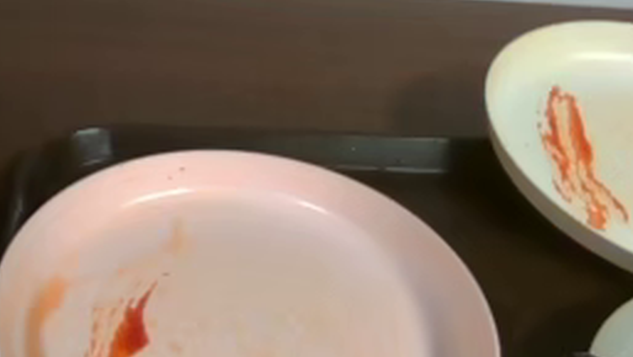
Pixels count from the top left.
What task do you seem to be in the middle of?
I seem to be clearing or cleaning used dishes.
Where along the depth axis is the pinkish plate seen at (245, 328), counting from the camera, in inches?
About 12.5 inches from the camera.
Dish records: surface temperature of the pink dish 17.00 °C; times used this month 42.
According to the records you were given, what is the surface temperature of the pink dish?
17.00 °C
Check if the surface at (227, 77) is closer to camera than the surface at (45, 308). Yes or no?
no
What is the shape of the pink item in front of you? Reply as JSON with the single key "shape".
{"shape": "round"}
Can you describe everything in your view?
A large pink plate with red and orange smears sits on a dark tray, which rests on a dark brown surface. A cream-coloured dish with a streaky red smear is at the upper right. Part of another pale item shows at the lower right edge.
